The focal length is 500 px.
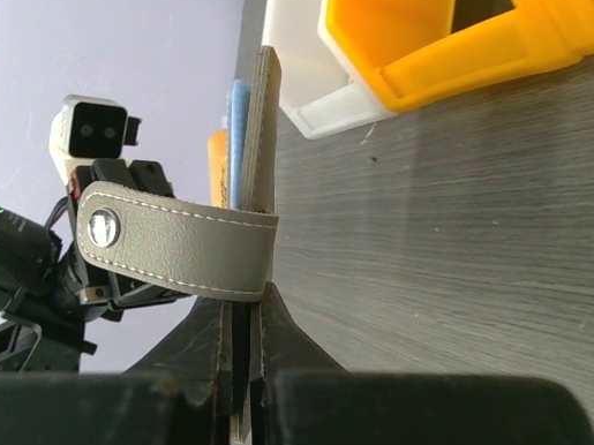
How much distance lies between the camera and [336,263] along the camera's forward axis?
1.336 feet

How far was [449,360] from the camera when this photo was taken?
0.28 meters

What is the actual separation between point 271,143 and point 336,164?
309 millimetres

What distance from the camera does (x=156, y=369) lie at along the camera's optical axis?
7.6cm

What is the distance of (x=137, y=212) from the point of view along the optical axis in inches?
4.41

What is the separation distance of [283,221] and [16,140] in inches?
18.35

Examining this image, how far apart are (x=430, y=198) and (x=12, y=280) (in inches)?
11.56

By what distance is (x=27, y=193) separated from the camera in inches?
28.50

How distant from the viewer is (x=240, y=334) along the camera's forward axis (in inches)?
4.04

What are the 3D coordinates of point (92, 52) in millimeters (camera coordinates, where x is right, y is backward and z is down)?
(-317, -753, -264)

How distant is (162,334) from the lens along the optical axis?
2.677ft

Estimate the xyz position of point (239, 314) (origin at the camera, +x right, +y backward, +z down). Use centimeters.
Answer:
(-1.3, -11.0, 2.0)

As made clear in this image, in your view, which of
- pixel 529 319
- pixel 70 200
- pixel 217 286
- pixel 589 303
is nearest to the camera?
pixel 217 286

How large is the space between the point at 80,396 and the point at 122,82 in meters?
0.82

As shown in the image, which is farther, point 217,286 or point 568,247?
point 568,247

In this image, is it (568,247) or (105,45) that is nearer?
(568,247)

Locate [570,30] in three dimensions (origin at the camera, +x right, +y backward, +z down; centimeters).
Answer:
(9.8, -18.8, -6.9)

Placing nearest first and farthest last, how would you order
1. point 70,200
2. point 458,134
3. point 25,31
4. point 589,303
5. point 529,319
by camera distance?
point 589,303 < point 529,319 < point 458,134 < point 70,200 < point 25,31

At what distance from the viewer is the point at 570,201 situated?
0.22 m

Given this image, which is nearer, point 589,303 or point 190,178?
point 589,303

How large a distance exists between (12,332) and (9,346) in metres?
0.02

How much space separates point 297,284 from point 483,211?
0.764 feet

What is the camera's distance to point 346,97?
0.33 m
